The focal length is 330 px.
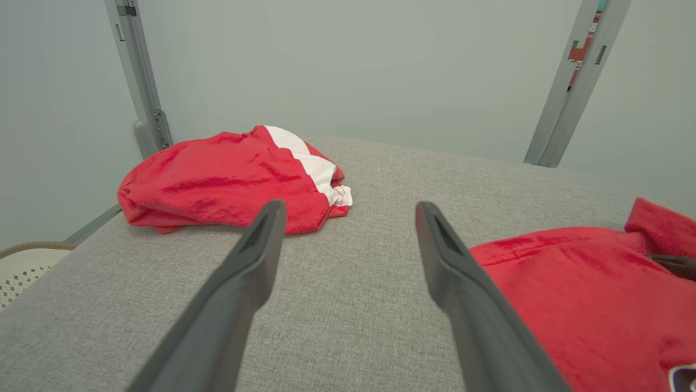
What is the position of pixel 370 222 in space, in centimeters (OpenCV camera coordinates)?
(2.1, 2.5, 30.5)

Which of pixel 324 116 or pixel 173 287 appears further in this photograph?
pixel 324 116

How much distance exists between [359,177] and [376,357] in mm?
213

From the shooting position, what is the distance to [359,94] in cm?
74.4

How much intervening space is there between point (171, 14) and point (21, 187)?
490 mm

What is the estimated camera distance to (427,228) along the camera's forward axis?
9.5 centimetres

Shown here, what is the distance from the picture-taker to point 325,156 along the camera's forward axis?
0.41 meters

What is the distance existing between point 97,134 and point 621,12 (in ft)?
3.45

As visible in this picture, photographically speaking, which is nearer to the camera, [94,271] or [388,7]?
[94,271]

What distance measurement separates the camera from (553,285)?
0.21 meters

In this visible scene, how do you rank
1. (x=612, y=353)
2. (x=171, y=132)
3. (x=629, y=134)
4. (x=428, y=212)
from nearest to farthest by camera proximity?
(x=428, y=212) → (x=612, y=353) → (x=629, y=134) → (x=171, y=132)

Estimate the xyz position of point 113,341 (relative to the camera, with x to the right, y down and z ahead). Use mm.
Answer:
(-153, 95, 203)

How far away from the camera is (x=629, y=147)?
674mm

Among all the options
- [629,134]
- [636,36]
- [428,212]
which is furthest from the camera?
[629,134]

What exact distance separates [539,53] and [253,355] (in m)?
0.71

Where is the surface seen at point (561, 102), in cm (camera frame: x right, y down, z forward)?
(43.6, -19.2, 66.1)

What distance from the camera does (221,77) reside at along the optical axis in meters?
0.80

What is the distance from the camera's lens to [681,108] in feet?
2.01

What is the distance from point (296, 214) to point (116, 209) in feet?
2.31

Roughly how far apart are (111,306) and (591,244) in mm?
353

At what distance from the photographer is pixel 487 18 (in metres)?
0.61

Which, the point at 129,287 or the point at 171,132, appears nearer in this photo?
the point at 129,287

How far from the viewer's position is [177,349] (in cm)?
5.9
